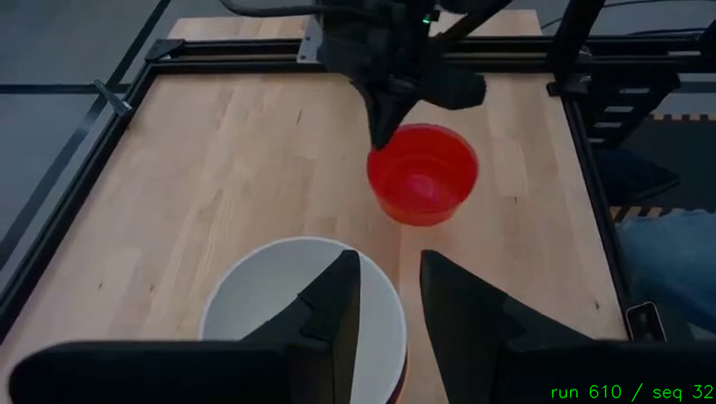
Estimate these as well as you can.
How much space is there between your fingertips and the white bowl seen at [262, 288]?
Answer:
0.228 metres.
